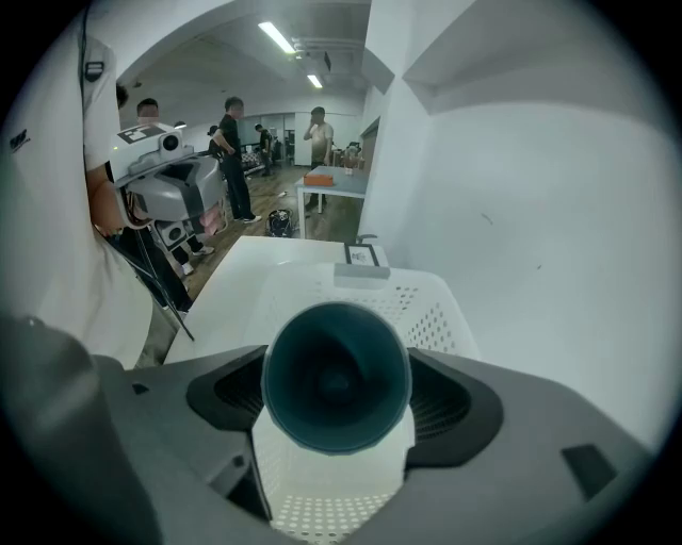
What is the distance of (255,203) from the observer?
2.77 metres

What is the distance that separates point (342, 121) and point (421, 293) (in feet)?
21.03

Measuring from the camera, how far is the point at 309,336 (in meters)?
0.10

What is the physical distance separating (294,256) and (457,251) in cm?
53.0

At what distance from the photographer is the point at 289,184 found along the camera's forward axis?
375.0 centimetres

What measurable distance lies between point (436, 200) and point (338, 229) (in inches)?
73.52

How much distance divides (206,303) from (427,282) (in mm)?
544

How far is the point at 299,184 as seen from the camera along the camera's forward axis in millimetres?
1275

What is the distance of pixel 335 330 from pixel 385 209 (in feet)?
3.08

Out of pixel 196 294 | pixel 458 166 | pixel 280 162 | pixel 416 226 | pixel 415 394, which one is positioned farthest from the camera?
pixel 280 162

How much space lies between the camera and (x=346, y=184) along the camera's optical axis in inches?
55.27

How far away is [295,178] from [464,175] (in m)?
4.79

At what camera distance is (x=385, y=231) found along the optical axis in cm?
100.5

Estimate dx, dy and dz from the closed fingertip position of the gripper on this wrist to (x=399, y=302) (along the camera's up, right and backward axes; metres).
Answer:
(-0.006, 0.109, -0.154)

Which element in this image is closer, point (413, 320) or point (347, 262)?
point (413, 320)

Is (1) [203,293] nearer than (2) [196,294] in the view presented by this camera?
Yes

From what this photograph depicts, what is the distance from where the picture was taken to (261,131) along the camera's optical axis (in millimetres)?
3518

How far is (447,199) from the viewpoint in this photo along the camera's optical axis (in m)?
0.46

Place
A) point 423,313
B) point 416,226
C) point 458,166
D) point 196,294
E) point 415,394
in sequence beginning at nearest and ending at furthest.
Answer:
point 415,394 → point 423,313 → point 458,166 → point 416,226 → point 196,294

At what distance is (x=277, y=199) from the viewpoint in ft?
9.76

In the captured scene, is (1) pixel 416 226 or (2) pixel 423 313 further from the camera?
(1) pixel 416 226

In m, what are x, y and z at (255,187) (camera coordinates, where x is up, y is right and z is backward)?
(2.025, -2.105, -3.483)

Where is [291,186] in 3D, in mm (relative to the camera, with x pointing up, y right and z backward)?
(2021, -1181, -3602)

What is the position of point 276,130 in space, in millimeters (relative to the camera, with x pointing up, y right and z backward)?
(4837, -2193, -4328)

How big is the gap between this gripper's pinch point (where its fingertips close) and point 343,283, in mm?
135

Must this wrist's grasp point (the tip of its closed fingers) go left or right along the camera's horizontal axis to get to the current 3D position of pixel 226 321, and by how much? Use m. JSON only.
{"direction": "left", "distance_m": 0.283}

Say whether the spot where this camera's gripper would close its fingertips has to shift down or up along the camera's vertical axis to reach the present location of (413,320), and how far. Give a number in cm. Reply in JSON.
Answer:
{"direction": "down", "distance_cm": 4.4}
